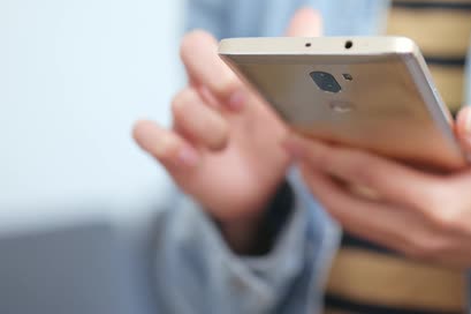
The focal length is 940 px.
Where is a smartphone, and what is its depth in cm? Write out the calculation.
Location: (352, 94)
Opposite edges: (219, 45), (463, 156)
Size in the image = sqrt((463 - 219)^2 + (156 - 45)^2) = 268 px
Physical size: about 11.2 cm
Distance from the camera = focal length * physical size / size in the image = 940 * 11.2 / 268 = 39.3 cm
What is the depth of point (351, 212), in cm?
50.2
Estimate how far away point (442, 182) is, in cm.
47.1
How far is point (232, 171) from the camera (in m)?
0.498
